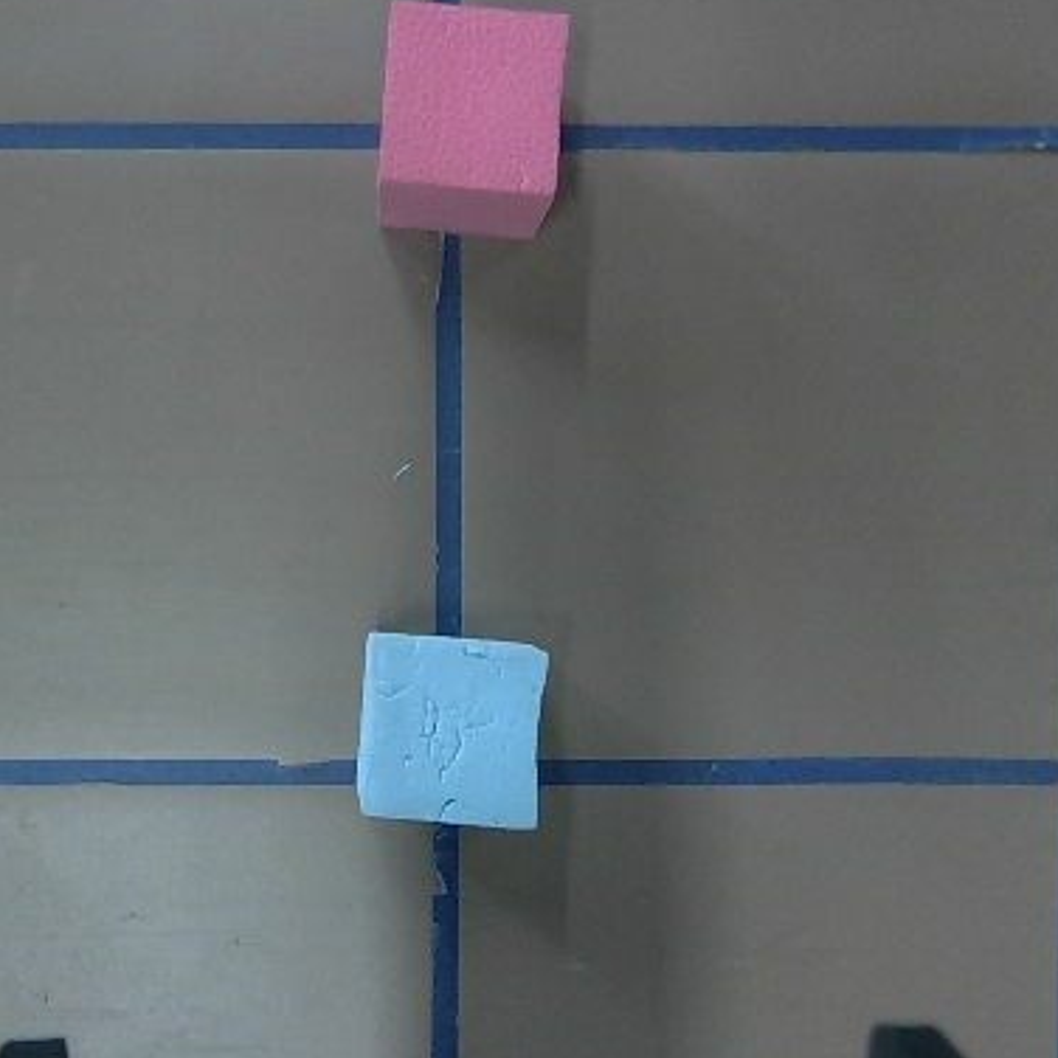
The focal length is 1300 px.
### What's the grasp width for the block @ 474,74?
5.7cm

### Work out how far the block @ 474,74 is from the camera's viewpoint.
42.7cm

